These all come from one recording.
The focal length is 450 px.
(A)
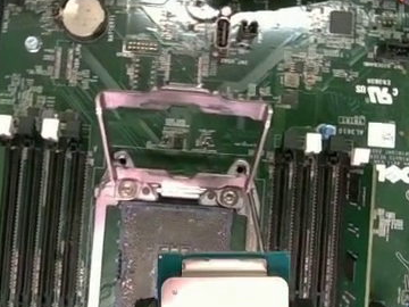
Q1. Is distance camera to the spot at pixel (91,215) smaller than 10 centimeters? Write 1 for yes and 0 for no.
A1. 0

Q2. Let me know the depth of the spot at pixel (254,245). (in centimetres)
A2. 21.2

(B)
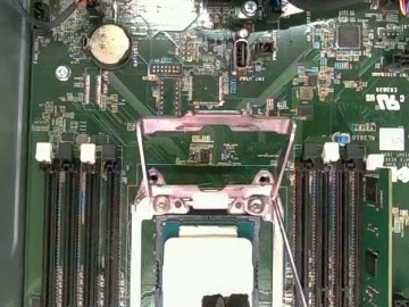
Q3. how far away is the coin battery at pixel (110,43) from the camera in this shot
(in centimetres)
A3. 22.2

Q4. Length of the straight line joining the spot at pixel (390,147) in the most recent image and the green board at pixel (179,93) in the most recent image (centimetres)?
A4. 11.3

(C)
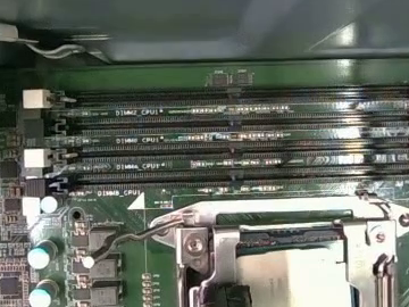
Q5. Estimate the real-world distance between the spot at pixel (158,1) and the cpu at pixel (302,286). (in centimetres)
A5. 11.7

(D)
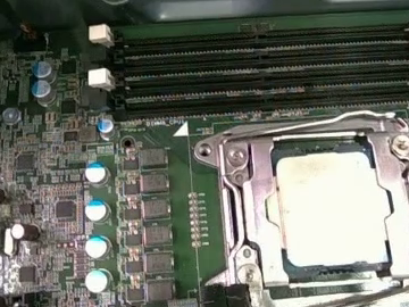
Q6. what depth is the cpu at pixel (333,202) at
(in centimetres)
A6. 18.1

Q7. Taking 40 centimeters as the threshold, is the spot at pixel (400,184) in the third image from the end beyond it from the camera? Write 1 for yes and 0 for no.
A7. 0

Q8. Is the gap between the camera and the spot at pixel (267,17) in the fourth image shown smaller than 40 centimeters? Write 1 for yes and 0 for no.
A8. 1

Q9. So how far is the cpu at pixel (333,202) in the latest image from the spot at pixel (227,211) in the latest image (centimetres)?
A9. 4.2

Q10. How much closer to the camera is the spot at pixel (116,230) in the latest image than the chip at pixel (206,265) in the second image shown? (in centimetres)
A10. 3.8

